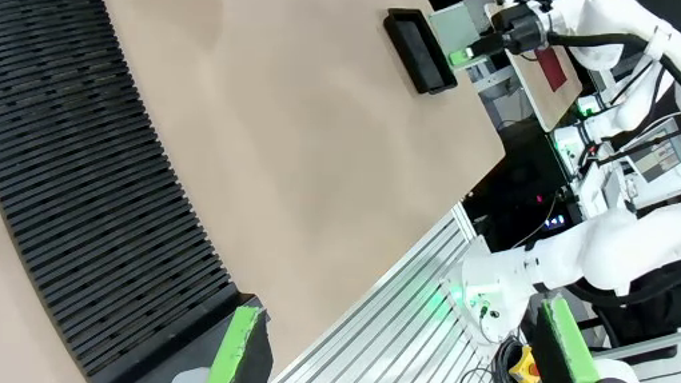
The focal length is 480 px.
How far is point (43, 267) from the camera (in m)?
0.31
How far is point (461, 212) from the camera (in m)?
1.19
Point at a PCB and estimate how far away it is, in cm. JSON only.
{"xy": [458, 31], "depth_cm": 108.4}
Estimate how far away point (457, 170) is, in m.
0.94
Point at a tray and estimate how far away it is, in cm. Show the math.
Pixel: (417, 51)
Edge pixels: (398, 9), (439, 91)
Size in the image = sqrt((439 - 398)**2 + (91 - 9)**2) = 92 px
True size ~ 18.9 cm
Distance = focal length * true size / size in the image = 480 * 18.9 / 92 = 98.6 cm
